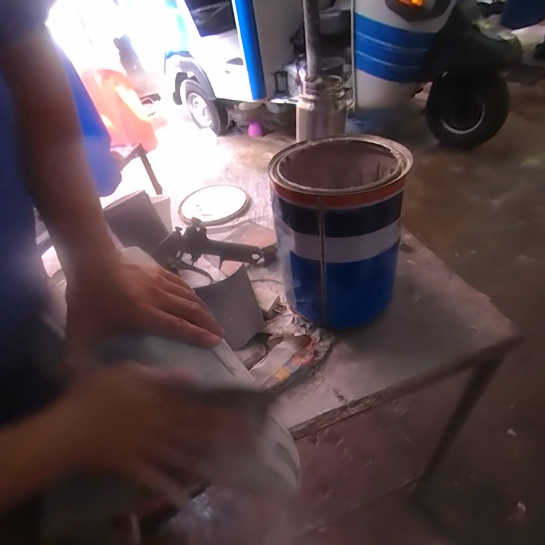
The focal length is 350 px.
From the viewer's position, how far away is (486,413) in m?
1.06

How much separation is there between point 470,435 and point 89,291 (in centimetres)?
113.0

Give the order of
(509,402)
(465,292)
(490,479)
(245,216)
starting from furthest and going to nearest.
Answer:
1. (509,402)
2. (490,479)
3. (245,216)
4. (465,292)

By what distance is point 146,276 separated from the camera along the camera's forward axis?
15.57 inches

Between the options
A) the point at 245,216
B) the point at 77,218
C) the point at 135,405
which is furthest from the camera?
the point at 245,216

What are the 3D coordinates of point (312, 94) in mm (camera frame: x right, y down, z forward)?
(60, -271, 527)

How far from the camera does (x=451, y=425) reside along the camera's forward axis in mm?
986

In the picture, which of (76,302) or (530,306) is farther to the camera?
(530,306)

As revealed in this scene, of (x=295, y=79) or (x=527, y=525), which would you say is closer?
(x=527, y=525)

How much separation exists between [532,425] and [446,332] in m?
0.87

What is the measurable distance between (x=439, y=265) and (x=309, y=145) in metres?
0.28

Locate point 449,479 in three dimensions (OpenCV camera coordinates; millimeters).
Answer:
(484, 568, 952)

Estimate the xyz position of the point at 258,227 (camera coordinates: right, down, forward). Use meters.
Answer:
(-0.027, -0.088, 0.685)

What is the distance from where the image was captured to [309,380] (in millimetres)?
438

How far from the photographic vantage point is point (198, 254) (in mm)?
556

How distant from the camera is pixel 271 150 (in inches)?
101.76

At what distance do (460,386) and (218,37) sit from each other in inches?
95.52

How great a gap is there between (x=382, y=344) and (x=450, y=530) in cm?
72.5

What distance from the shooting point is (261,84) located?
2292 millimetres

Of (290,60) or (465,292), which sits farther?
(290,60)

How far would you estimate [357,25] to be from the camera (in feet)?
5.91

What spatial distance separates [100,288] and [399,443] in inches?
39.08

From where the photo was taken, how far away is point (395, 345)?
0.46m
